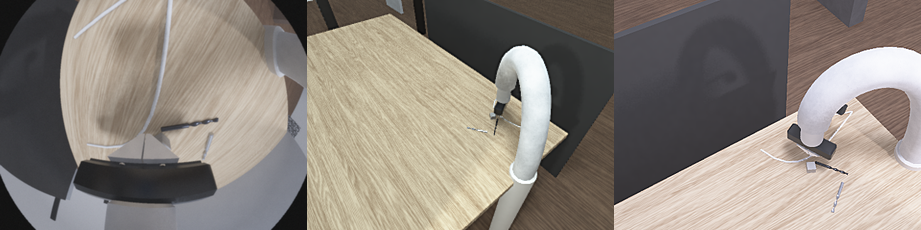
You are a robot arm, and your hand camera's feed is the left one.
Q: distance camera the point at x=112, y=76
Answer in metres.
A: 0.099 m
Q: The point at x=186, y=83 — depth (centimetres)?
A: 10.4 cm
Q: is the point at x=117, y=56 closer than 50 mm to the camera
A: No
